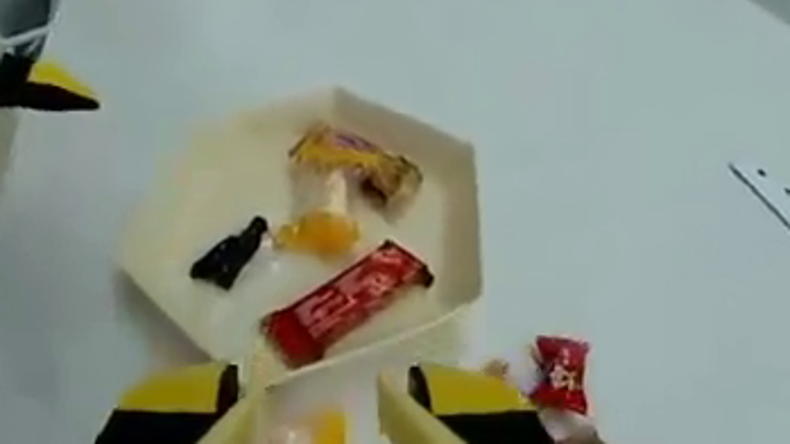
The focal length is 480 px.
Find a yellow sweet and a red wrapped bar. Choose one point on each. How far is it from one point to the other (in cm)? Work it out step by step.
Yellow sweet: pixel (320, 234), depth ≈ 26.9 cm
Red wrapped bar: pixel (345, 302), depth ≈ 23.3 cm
Gap in the image plane ≈ 3.2 cm
Depth gap = 26.9 − 23.3 = 3.6 cm
Total distance = √(gap in the image plane² + depth gap²) = √(3.2² + 3.6²) = 4.8 cm
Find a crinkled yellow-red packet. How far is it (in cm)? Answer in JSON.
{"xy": [356, 161], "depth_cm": 29.5}
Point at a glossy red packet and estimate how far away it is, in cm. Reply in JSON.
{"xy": [557, 372], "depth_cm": 19.9}
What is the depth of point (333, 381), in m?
0.22
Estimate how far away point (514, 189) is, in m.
0.31
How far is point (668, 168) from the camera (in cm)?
31.2
